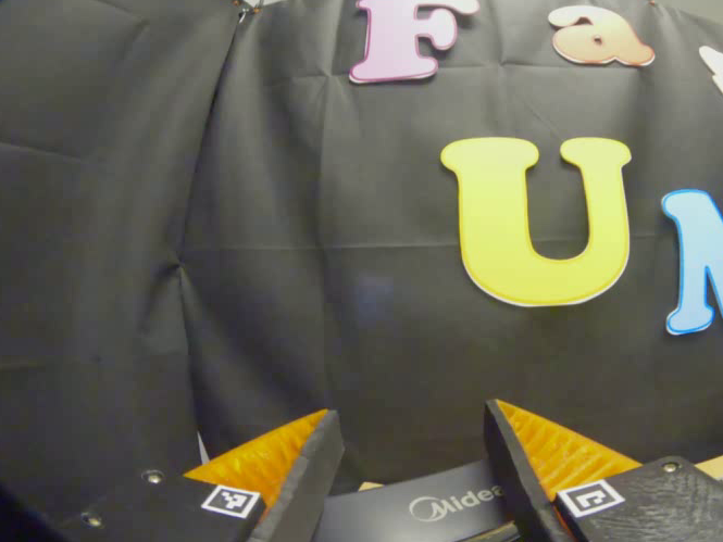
distance camera to the point at (621,19): 45.6 cm
distance camera to the point at (665,443): 43.3 cm
distance camera to the point at (584,237): 50.1 cm
distance camera to the point at (438,288): 56.3 cm
distance camera to the point at (656,197): 46.4 cm
distance camera to the point at (497,298): 53.4 cm
depth reading for the point at (303,146): 65.1 cm
